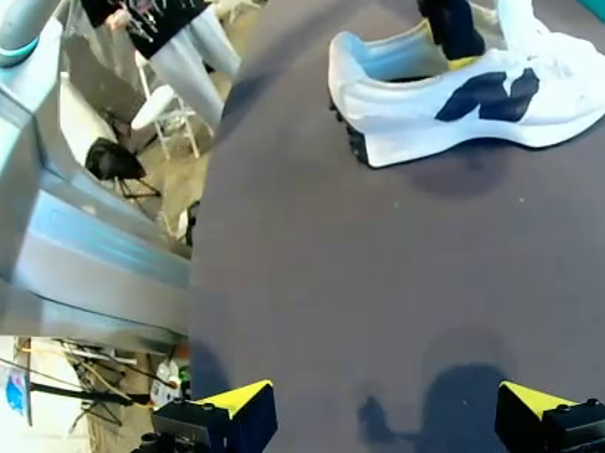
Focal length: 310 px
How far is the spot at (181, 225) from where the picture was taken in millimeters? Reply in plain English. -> From the viewpoint of this photo, the spot at (181, 225) is 1162 mm away.
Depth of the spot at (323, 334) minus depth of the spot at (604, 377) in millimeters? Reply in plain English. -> Behind the spot at (604, 377), at a greater camera distance, sits the spot at (323, 334), by 129 mm.
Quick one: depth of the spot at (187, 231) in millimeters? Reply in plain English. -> In camera coordinates, the spot at (187, 231) has a depth of 1099 mm.
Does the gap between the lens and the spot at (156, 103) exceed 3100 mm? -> no
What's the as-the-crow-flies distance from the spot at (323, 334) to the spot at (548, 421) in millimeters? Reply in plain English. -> The estimated distance from the spot at (548, 421) to the spot at (323, 334) is 208 mm.
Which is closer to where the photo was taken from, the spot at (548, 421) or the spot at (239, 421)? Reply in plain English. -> Out of the spot at (548, 421) and the spot at (239, 421), closest to the camera is the spot at (548, 421).
